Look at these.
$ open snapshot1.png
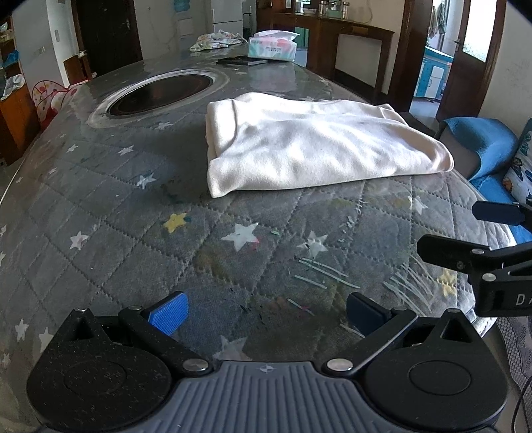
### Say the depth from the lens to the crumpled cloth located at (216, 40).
28.2 in

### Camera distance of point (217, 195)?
8.0 in

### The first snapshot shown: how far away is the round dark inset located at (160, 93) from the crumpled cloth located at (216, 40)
20.9 in

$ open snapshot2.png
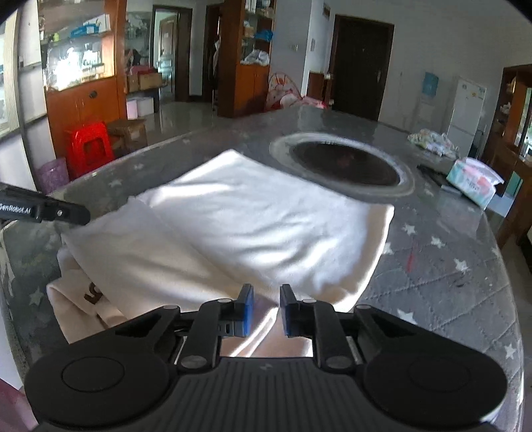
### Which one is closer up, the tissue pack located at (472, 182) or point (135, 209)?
point (135, 209)

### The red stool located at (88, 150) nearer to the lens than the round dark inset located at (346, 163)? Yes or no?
no

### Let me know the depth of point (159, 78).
126.7 in

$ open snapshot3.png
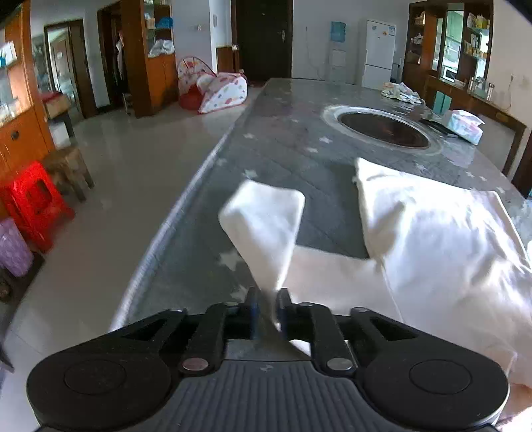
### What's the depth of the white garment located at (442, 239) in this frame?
9.3 in

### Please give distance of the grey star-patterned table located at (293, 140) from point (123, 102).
157.8 in

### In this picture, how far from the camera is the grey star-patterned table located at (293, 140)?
16.7 in

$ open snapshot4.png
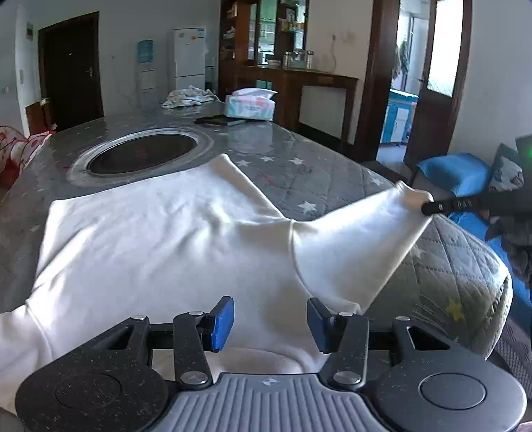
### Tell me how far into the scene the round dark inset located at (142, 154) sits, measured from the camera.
18.7 in

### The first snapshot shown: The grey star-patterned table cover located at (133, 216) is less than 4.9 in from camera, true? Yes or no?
no

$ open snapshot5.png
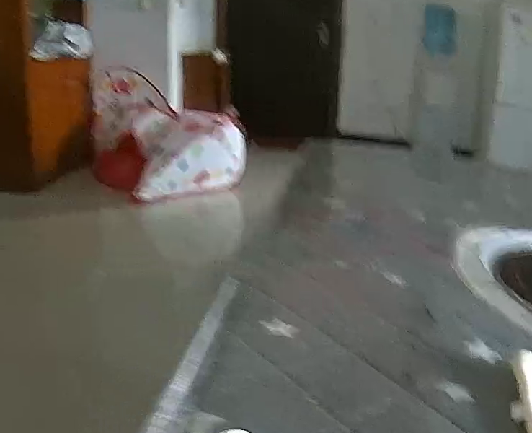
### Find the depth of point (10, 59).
112.9 in

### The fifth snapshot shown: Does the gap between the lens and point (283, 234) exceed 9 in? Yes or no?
yes

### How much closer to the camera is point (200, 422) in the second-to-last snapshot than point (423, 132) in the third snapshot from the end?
19.3 in

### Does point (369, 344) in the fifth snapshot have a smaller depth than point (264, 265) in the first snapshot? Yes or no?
no

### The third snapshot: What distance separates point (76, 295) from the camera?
35.9 in

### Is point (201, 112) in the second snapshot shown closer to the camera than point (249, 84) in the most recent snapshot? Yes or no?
yes

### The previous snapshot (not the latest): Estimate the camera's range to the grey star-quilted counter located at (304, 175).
15.6 in

